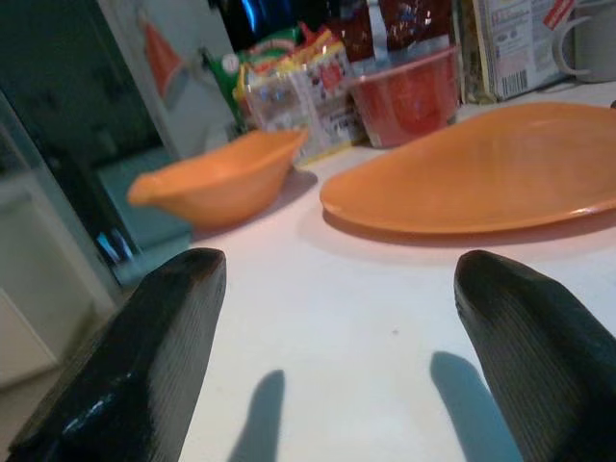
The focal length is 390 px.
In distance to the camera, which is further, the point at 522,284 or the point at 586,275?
the point at 586,275

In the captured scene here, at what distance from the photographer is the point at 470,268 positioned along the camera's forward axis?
0.305 feet

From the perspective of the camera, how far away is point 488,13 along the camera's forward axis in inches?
17.28

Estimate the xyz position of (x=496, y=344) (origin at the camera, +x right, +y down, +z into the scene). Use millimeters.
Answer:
(39, 24, 81)

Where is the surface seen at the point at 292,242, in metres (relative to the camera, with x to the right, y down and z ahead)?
(-0.014, 0.010, 0.299)

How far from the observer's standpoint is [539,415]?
0.067 metres

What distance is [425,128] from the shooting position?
16.67 inches

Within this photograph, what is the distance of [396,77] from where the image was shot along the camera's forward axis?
0.399m

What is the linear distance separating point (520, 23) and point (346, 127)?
225 millimetres

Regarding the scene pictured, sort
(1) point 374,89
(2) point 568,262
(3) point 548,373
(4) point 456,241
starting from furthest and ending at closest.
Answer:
(1) point 374,89
(4) point 456,241
(2) point 568,262
(3) point 548,373

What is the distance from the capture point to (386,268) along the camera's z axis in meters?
0.222

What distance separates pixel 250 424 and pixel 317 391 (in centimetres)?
2.8

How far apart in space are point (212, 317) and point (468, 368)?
99 mm

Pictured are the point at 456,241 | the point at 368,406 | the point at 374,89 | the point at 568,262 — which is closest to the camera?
the point at 368,406

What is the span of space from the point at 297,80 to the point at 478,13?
0.221m

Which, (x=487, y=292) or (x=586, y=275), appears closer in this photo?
(x=487, y=292)

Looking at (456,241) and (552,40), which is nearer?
(456,241)

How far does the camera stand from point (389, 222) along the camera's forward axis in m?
0.243

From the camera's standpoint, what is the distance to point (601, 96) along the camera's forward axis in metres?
0.379

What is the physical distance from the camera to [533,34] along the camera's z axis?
44.5 cm

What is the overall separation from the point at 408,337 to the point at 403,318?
1.4 cm

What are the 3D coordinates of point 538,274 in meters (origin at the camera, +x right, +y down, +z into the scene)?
(0.046, 0.009, 0.079)

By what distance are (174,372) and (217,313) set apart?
0.096ft
